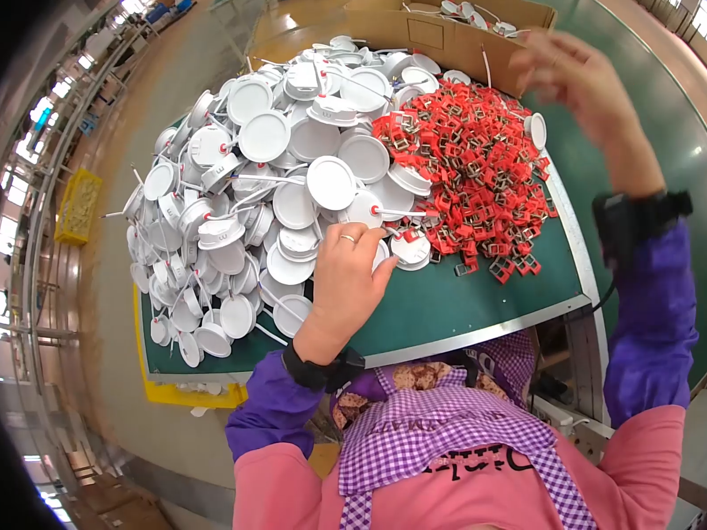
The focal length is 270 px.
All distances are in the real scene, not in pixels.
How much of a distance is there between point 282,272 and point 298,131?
0.656 feet

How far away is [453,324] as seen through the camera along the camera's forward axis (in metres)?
0.39

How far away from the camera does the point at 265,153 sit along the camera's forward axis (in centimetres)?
32.3

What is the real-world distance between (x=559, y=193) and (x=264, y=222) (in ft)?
1.67

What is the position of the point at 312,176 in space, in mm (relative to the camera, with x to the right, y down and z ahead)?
(-52, -107, 315)

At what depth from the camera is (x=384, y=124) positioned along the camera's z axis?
34.4cm

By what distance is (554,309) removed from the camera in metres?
0.35

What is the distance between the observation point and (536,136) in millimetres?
371

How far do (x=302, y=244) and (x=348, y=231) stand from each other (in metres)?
0.10

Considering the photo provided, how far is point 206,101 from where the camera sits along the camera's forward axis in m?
0.34

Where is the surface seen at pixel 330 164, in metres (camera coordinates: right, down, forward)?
(-0.031, -0.127, 0.330)

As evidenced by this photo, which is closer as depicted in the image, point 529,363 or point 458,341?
point 458,341

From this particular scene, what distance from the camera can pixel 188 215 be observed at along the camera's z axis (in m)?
0.33

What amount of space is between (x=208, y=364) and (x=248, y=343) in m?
0.12

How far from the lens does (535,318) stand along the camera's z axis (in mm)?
359

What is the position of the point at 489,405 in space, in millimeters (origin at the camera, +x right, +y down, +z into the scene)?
(173, 187, 288)

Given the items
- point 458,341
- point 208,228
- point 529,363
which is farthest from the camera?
point 529,363

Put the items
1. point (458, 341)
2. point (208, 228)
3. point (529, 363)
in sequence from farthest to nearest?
point (529, 363) > point (458, 341) > point (208, 228)

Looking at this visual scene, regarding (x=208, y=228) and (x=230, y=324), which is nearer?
(x=208, y=228)

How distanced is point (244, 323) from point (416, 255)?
0.29m

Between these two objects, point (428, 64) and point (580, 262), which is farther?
point (428, 64)

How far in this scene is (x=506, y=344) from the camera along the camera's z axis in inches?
18.17

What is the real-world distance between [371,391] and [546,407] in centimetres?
48.5
